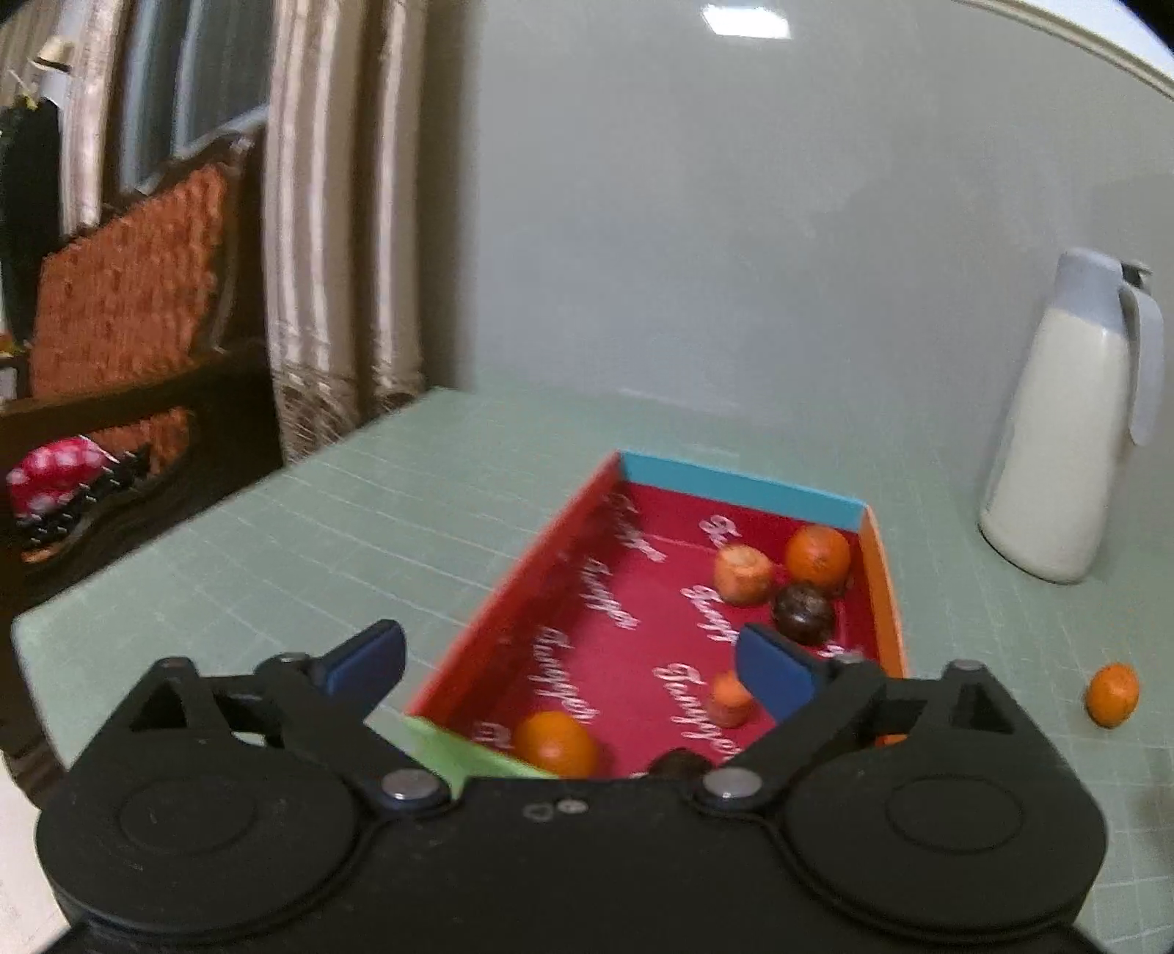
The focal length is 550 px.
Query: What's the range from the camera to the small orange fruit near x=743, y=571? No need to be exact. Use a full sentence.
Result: The range from the camera to the small orange fruit near x=743, y=571 is 296 millimetres.
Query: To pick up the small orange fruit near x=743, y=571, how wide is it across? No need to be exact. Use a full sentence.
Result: The physical width of the small orange fruit near x=743, y=571 comes out to 34 millimetres.
